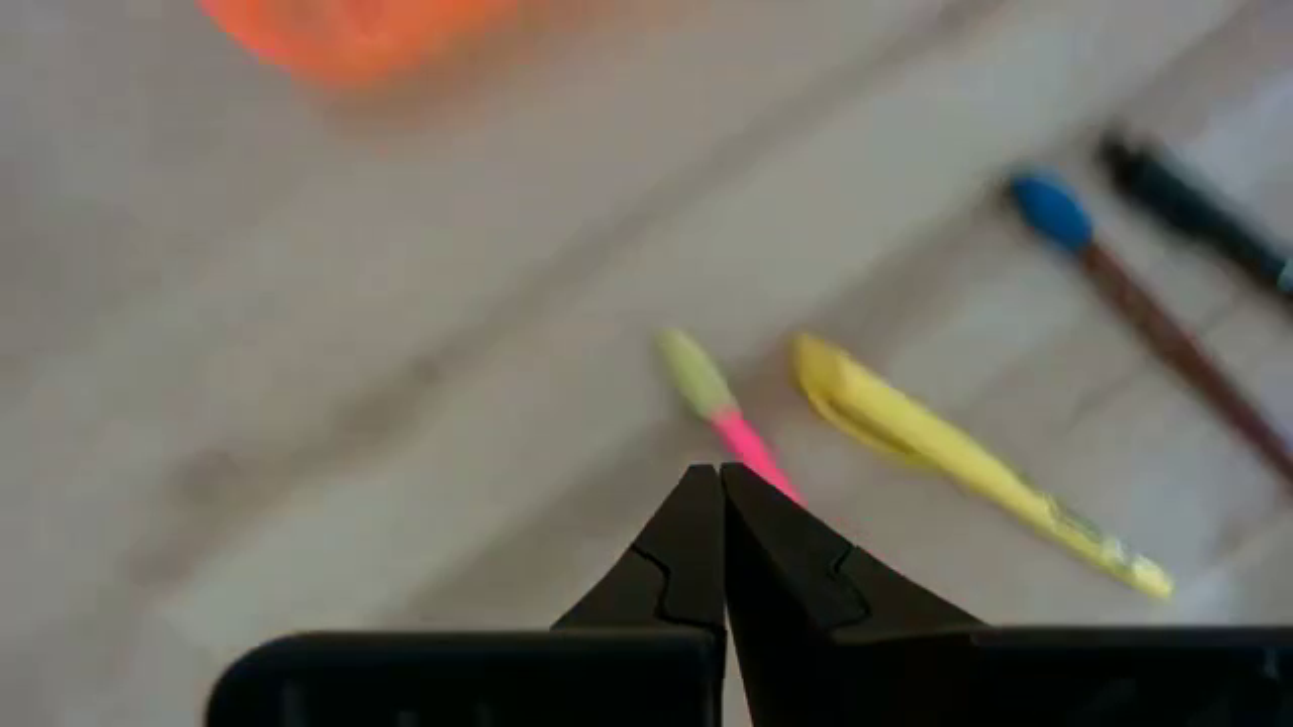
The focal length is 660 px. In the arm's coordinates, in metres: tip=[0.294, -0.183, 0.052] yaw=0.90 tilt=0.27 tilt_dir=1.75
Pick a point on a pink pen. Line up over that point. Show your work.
Pink pen: pixel (714, 394)
Where the gripper would land: (648, 407)
Offset right in the image ≈ 0.016 m
Offset up in the image ≈ 0.004 m
Image right, in the arm's axes = (cos(yaw), sin(yaw)) = (cos(0.90), sin(0.90)) = (0.622, 0.783)
Image up, in the arm's axes = (-sin(yaw), cos(yaw)) = (-0.783, 0.622)
Move = offset right × image right + offset up × image up = 0.016 × (0.622, 0.783) + 0.004 × (-0.783, 0.622) = (0.007, 0.015) m
Target = tip + move = (0.294, -0.183) + (0.007, 0.015) = (0.301, -0.168) m
Length of the move = √(0.007² + 0.015²) = 0.017 m
Lined up before moving (within 0.02 m)? 0.017 < 0.02, so yes
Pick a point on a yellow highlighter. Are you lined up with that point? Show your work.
Yellow highlighter: pixel (950, 461)
Where the gripper would land: (648, 407)
Offset right in the image ≈ 0.083 m
Offset up in the image ≈ -0.017 m
Image right, in the arm's axes = (cos(yaw), sin(yaw)) = (cos(0.90), sin(0.90)) = (0.622, 0.783)
Image up, in the arm's axes = (-sin(yaw), cos(yaw)) = (-0.783, 0.622)
Move = offset right × image right + offset up × image up = 0.083 × (0.622, 0.783) + (-0.017) × (-0.783, 0.622) = (0.065, 0.054) m
Target = tip + move = (0.294, -0.183) + (0.065, 0.054) = (0.359, -0.129) m
Length of the move = √(0.065² + 0.054²) = 0.085 m
Lined up (within 0.02 m)? 0.085 ≥ 0.02, so no
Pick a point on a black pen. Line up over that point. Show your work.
Black pen: pixel (1203, 192)
Where the gripper would land: (648, 407)
Offset right in the image ≈ 0.157 m
Offset up in the image ≈ 0.058 m
Image right, in the arm's axes = (cos(yaw), sin(yaw)) = (cos(0.90), sin(0.90)) = (0.622, 0.783)
Image up, in the arm's axes = (-sin(yaw), cos(yaw)) = (-0.783, 0.622)
Move = offset right × image right + offset up × image up = 0.157 × (0.622, 0.783) + 0.058 × (-0.783, 0.622) = (0.052, 0.159) m
Target = tip + move = (0.294, -0.183) + (0.052, 0.159) = (0.346, -0.024) m
Length of the move = √(0.052² + 0.159²) = 0.167 m
Lined up before moving (within 0.02 m)? 0.167 ≥ 0.02, so no
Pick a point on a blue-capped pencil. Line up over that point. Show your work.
Blue-capped pencil: pixel (1142, 303)
Where the gripper would land: (648, 407)
Offset right in the image ≈ 0.145 m
Offset up in the image ≈ 0.027 m
Image right, in the arm's axes = (cos(yaw), sin(yaw)) = (cos(0.90), sin(0.90)) = (0.622, 0.783)
Image up, in the arm's axes = (-sin(yaw), cos(yaw)) = (-0.783, 0.622)
Move = offset right × image right + offset up × image up = 0.145 × (0.622, 0.783) + 0.027 × (-0.783, 0.622) = (0.069, 0.130) m
Target = tip + move = (0.294, -0.183) + (0.069, 0.130) = (0.363, -0.053) m
Length of the move = √(0.069² + 0.130²) = 0.147 m
Lined up before moving (within 0.02 m)? 0.147 ≥ 0.02, so no
